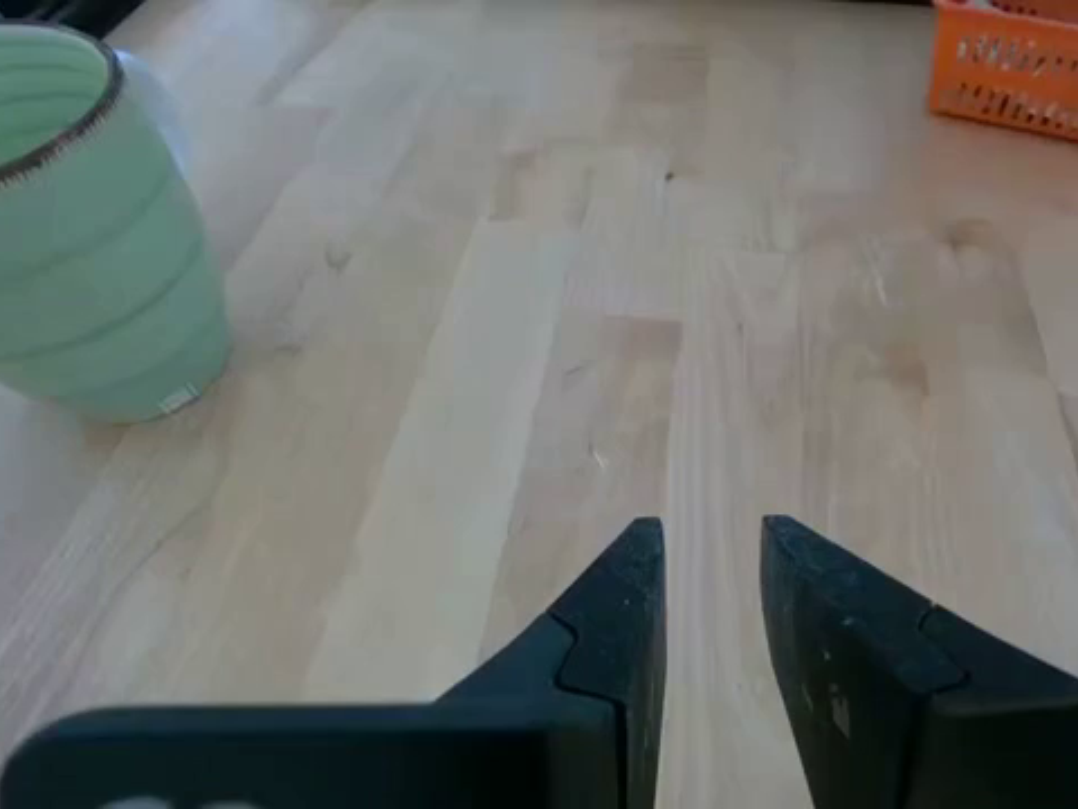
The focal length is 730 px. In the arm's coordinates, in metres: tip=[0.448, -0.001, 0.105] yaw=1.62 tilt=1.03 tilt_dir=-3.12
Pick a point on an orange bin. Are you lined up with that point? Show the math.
Orange bin: at (1034, 70)
Where the gripper would land, going straight down: (665, 738)
Offset right in the image ~ 0.175 m
Offset up in the image ~ 0.279 m
Image right, in the arm's axes = (cos(yaw), sin(yaw)) = (cos(1.62), sin(1.62)) = (-0.049, 0.999)
Image up, in the arm's axes = (-sin(yaw), cos(yaw)) = (-0.999, -0.049)
Move = offset right * image right + offset up * image up = 0.175 * (-0.049, 0.999) + 0.279 * (-0.999, -0.049) = (-0.287, 0.161) m
Target = tip + move = (0.448, -0.001) + (-0.287, 0.161) = (0.161, 0.160) m
Length of the move = sqrt((-0.287)**2 + 0.161**2) = 0.329 m
Lined up (within 0.02 m)? 0.329 >= 0.02, so no
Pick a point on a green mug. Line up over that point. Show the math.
Green mug: at (66, 279)
Where the gripper would land, going straight down: (665, 738)
Offset right in the image ~ -0.163 m
Offset up in the image ~ 0.094 m
Image right, in the arm's axes = (cos(yaw), sin(yaw)) = (cos(1.62), sin(1.62)) = (-0.049, 0.999)
Image up, in the arm's axes = (-sin(yaw), cos(yaw)) = (-0.999, -0.049)
Move = offset right * image right + offset up * image up = -0.163 * (-0.049, 0.999) + 0.094 * (-0.999, -0.049) = (-0.086, -0.167) m
Target = tip + move = (0.448, -0.001) + (-0.086, -0.167) = (0.362, -0.168) m
Length of the move = sqrt((-0.086)**2 + (-0.167)**2) = 0.188 m
Lined up to begin with (within 0.02 m)? 0.188 >= 0.02, so no
